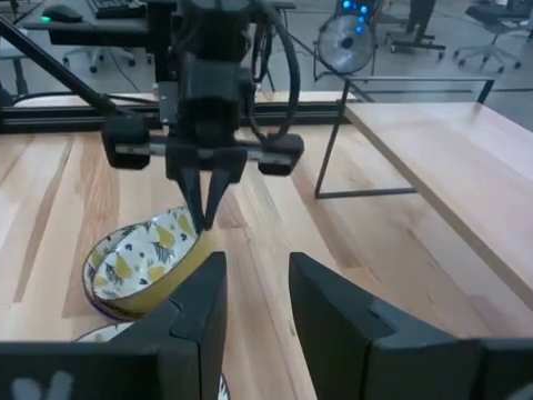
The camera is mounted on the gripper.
(1) Are my finger tips less than 70 centimeters off from the patterned bowl at (x=147, y=257)?
Solution: Yes.
